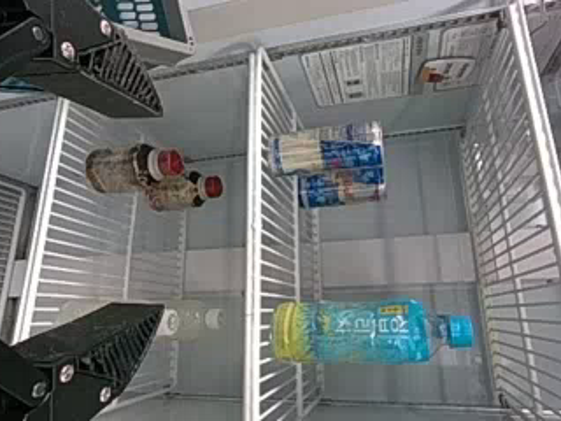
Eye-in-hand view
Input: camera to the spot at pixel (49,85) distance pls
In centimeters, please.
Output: 13.5 centimeters.
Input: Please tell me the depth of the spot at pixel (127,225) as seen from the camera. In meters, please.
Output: 0.647 meters.
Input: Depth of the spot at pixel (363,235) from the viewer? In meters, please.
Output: 0.710 meters.
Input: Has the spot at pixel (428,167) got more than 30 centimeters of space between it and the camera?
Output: Yes.
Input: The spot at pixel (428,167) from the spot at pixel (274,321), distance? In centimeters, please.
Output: 45.7 centimeters.
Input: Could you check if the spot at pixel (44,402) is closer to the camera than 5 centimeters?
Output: No.
